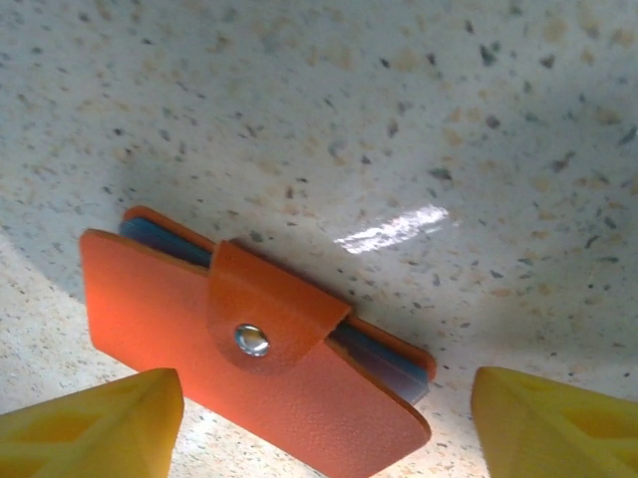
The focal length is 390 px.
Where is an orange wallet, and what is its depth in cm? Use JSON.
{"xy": [162, 311], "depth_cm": 11.0}
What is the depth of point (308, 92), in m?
0.077
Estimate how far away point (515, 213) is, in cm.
7.8
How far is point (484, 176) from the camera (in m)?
0.076
